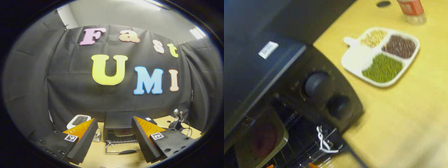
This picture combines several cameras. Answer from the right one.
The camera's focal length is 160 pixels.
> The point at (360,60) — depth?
Somewhere near 37.4 centimetres.
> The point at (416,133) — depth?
Somewhere near 22.4 centimetres.
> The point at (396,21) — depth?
Somewhere near 40.7 centimetres.
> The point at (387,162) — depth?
Somewhere near 21.7 centimetres.
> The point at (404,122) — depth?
Somewhere near 24.7 centimetres.
